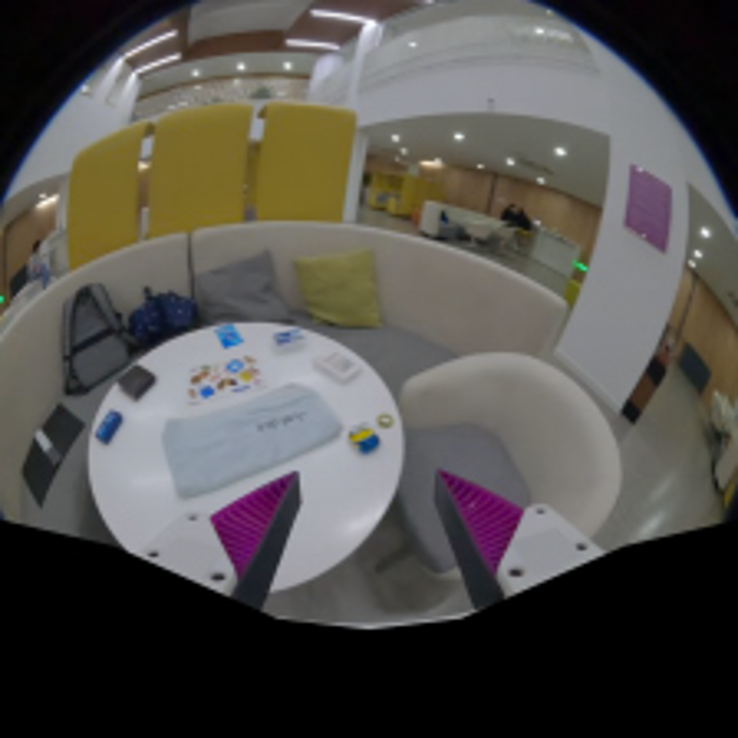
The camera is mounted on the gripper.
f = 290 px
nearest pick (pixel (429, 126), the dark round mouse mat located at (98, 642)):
not in frame
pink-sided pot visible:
no
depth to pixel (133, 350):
102 centimeters
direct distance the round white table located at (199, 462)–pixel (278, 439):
18 centimeters
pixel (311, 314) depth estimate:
153 centimeters
